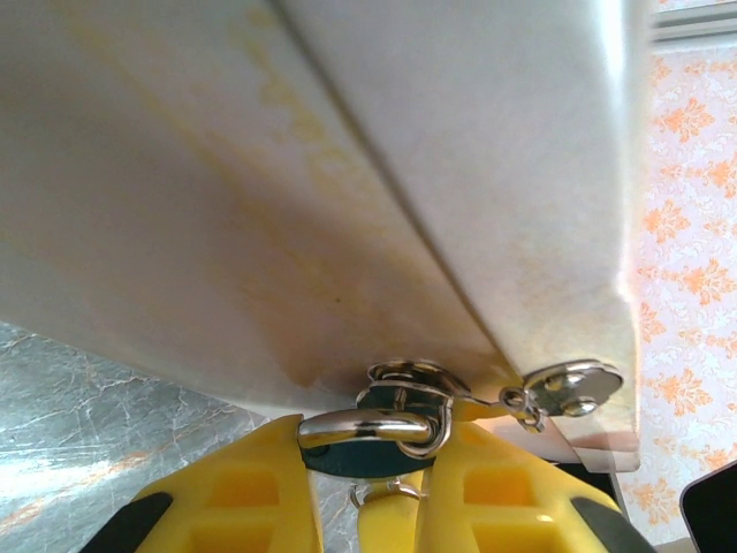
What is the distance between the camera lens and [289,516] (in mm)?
59

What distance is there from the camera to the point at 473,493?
0.068 m

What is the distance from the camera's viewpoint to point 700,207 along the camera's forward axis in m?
0.586

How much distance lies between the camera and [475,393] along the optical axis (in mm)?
84

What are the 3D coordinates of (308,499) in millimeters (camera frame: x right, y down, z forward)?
(-8, 31, 63)

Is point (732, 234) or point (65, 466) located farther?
point (732, 234)

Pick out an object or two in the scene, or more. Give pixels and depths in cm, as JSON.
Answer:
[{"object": "padlock", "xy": [371, 452], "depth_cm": 7.6}]

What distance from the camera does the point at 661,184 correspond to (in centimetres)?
61.6

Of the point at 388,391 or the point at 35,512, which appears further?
the point at 35,512

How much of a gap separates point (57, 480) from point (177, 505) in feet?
0.383

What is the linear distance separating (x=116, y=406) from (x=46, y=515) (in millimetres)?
38

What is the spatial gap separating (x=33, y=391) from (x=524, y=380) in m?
0.140

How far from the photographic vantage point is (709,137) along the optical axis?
59.2 cm

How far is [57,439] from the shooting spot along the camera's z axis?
5.60 inches

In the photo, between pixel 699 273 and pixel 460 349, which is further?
pixel 699 273

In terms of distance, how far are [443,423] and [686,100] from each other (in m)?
0.739

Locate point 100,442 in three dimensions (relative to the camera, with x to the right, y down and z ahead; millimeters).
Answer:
(-90, 57, 154)

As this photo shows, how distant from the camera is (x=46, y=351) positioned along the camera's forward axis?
0.443 ft
